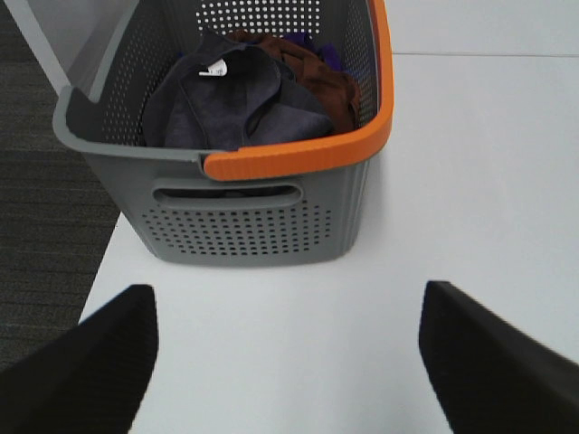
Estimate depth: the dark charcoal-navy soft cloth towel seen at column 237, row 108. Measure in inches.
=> Looks like 20.7 in.
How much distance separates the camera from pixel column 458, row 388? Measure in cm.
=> Somewhere near 10.0 cm.
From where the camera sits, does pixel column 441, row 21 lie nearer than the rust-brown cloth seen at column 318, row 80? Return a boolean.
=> False
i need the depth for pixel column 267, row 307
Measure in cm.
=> About 44.6 cm.
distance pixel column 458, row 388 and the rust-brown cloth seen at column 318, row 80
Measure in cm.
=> Around 46.5 cm, point to point.
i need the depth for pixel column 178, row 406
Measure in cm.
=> Its depth is about 39.6 cm.
